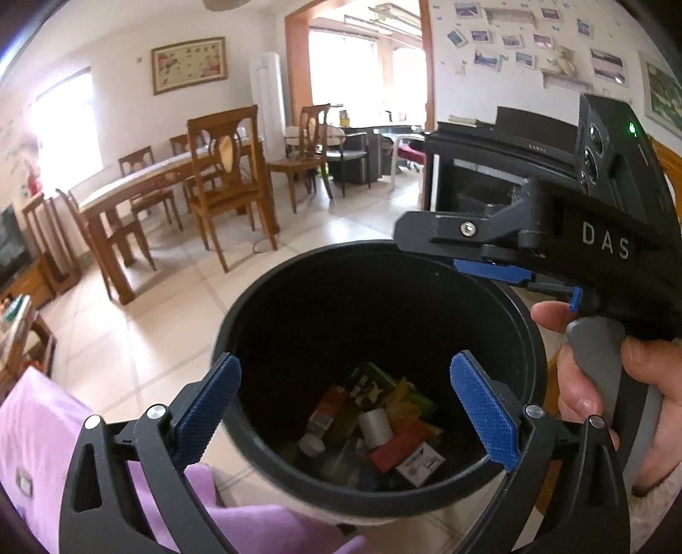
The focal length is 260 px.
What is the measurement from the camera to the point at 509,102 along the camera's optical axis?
1161mm

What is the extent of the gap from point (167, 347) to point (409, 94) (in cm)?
452.5

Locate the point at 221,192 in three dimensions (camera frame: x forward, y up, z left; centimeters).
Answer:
(143.5, 57.8, 74.7)

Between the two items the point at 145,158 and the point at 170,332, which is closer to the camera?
the point at 170,332

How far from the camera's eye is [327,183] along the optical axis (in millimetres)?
2456

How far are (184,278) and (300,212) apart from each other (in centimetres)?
118.5

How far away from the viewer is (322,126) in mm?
2115

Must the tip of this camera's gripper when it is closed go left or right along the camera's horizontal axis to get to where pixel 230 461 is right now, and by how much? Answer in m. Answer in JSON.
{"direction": "left", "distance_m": 0.385}

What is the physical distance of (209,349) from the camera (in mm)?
1117

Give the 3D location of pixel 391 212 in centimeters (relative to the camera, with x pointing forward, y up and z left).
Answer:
(218.5, 64.0, -42.7)

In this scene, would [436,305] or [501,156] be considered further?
[501,156]

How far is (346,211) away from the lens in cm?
224.8

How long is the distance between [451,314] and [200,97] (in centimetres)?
348.8

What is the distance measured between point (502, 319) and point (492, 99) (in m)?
1.867

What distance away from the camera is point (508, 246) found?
82mm

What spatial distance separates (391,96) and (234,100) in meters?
2.606

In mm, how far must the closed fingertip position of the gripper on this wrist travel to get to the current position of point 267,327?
145

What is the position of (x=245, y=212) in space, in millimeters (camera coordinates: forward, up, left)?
(2412, 725, 949)

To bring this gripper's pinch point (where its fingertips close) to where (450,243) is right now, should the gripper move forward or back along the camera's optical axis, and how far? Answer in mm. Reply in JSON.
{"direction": "back", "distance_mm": 26}

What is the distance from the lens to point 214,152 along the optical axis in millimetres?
1235

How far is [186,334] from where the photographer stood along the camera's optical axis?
47.08 inches

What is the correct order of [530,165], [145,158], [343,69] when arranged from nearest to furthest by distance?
[530,165] < [145,158] < [343,69]

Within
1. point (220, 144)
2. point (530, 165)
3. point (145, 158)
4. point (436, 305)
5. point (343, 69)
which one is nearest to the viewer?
point (436, 305)

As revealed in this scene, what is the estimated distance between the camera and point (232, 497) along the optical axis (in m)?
0.597

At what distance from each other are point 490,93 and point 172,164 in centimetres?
218.7

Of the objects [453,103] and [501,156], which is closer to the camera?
[501,156]

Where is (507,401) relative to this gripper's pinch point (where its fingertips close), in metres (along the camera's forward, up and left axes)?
(-0.055, -0.007, -0.061)
